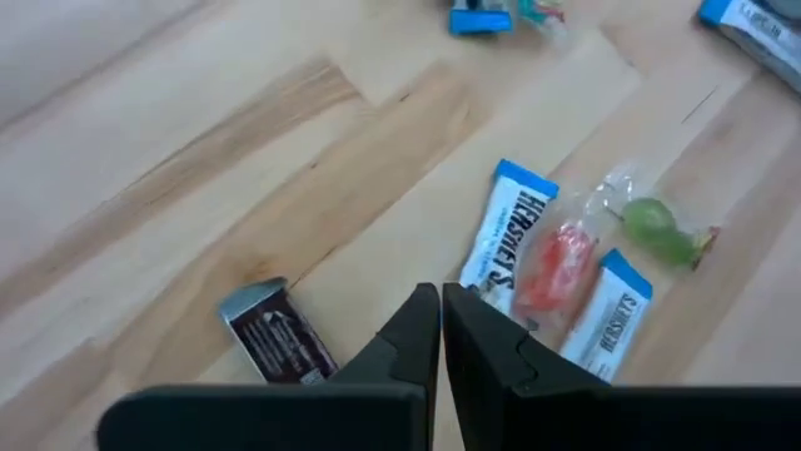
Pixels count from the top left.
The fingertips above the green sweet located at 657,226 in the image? No.
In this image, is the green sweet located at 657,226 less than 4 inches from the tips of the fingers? No.
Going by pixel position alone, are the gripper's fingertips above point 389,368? Yes.
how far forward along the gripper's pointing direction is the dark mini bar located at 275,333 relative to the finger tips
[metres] 0.05 metres.
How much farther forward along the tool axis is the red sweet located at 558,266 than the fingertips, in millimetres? 87 millimetres.
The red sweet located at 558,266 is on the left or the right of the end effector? Right.
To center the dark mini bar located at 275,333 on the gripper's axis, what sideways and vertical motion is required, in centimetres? Left: 7 centimetres, then down: 5 centimetres.
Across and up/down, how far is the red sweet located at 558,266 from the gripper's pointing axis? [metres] Right: 0.07 metres, then down: 0.03 metres.
